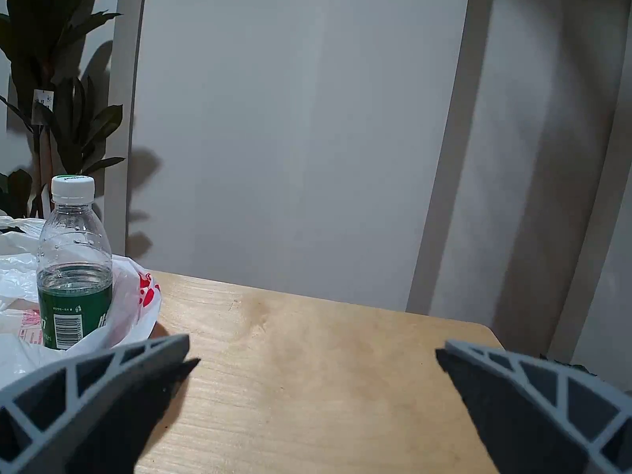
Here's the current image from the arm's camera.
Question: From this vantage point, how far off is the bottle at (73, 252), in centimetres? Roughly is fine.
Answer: 29 centimetres

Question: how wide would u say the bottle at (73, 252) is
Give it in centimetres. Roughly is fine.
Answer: 6 centimetres

